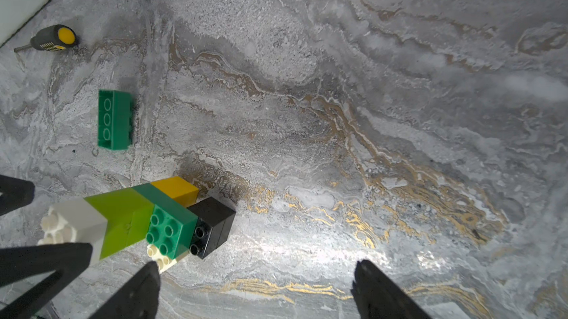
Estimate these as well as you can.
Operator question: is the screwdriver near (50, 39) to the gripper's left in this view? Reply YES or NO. YES
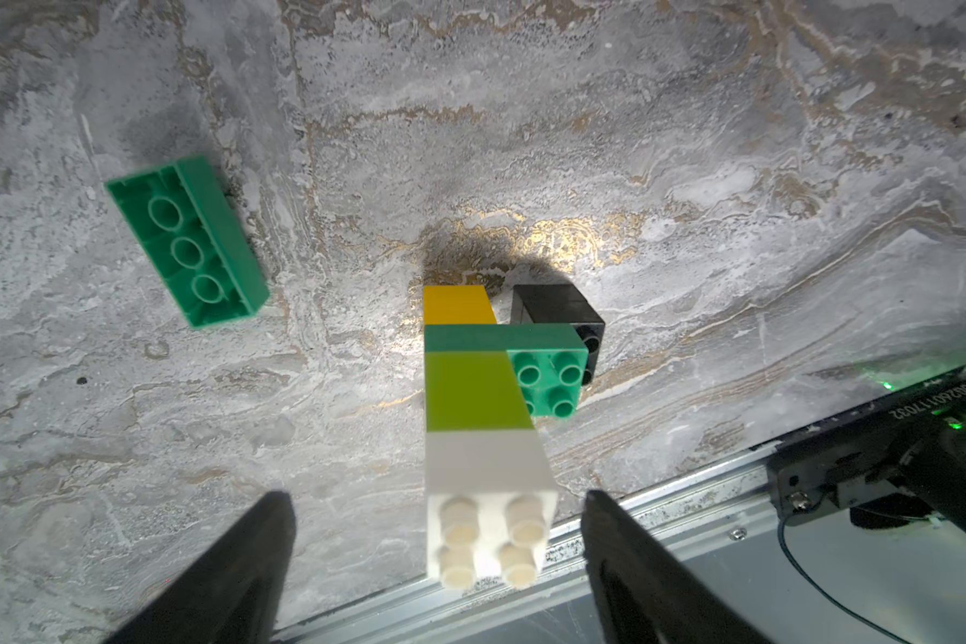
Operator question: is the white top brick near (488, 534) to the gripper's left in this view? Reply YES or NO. NO
